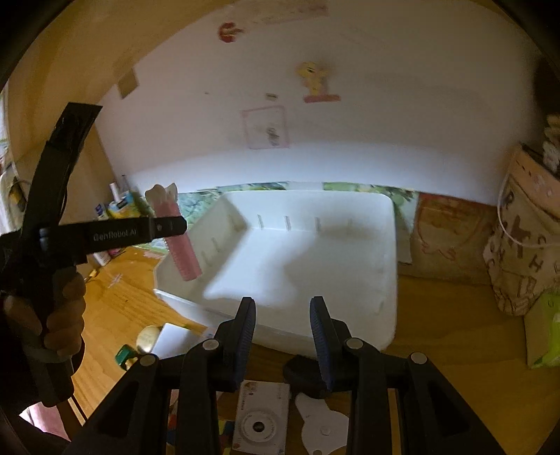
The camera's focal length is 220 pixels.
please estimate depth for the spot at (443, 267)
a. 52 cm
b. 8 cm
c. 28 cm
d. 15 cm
c
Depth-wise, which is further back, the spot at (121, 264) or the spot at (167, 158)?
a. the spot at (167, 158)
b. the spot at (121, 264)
b
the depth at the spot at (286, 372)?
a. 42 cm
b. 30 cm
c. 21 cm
c
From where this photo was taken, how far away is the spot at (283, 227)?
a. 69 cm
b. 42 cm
b
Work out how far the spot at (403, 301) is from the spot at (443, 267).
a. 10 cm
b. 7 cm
a
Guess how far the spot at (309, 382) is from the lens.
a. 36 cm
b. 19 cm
b
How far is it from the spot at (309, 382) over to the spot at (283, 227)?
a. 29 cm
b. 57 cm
a
